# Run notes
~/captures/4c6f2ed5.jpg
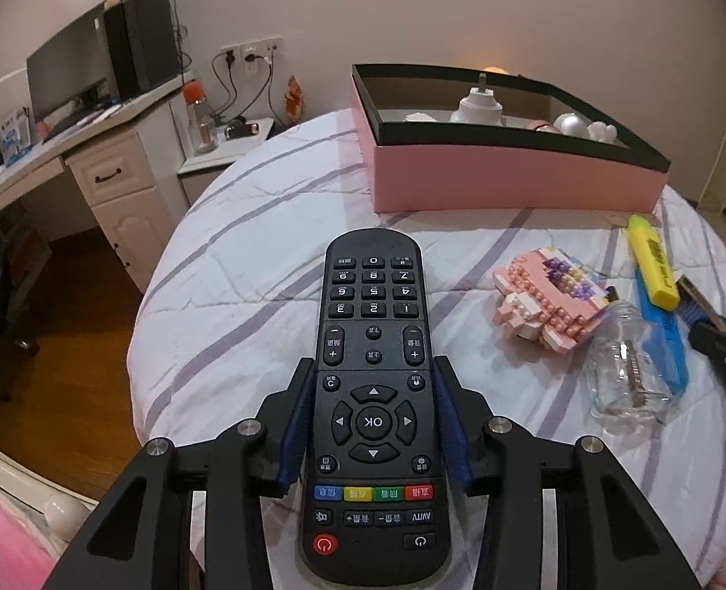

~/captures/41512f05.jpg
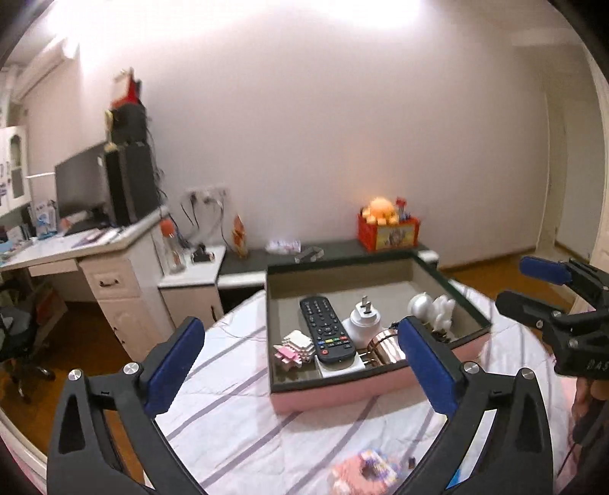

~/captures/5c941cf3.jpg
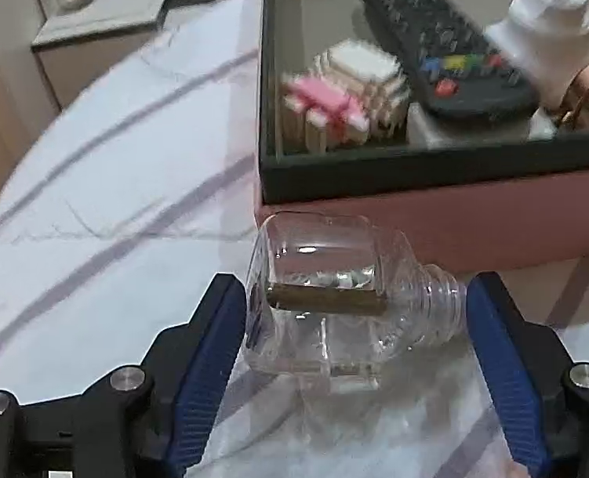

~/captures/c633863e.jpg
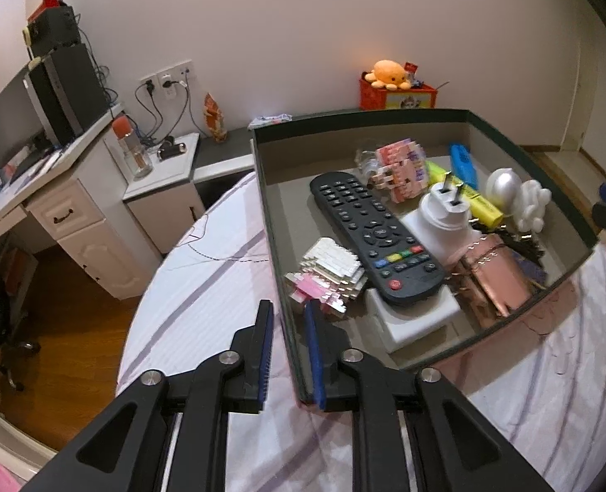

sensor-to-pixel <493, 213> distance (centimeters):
17.5
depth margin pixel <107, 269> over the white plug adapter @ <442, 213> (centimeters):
68.0
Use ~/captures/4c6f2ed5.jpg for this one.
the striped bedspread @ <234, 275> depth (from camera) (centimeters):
15.9
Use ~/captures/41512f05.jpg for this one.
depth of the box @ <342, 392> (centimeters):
20.0
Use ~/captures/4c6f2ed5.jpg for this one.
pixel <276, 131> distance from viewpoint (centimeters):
109.2
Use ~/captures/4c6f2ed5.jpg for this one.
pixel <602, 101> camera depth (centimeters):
110.3
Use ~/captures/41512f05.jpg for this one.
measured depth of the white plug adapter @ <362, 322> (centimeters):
26.7
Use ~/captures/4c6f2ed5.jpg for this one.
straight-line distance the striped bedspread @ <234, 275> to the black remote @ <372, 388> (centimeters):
9.8
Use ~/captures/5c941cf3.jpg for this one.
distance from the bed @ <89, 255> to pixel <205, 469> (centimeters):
8.8
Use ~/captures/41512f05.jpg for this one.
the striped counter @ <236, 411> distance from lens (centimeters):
20.6
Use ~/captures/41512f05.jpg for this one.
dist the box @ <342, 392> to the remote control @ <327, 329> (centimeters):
9.2
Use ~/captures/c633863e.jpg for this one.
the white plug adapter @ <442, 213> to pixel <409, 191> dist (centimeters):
6.5
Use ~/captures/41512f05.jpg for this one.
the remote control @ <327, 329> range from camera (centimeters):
28.1
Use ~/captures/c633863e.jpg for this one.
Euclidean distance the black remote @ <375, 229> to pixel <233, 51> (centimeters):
107.6
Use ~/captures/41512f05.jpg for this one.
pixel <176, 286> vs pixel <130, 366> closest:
pixel <130, 366>
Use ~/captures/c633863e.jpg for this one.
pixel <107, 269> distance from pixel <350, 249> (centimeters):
106.2
